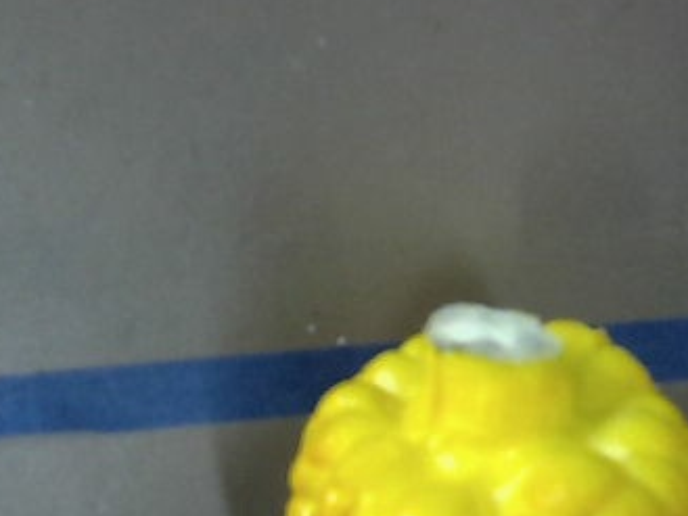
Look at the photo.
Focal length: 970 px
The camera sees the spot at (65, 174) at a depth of 12.4 cm.
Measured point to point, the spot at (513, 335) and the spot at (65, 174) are 6.1 cm apart.
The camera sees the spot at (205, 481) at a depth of 13.9 cm.
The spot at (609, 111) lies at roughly 12.3 cm from the camera.
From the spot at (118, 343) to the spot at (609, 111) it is 7.2 cm.
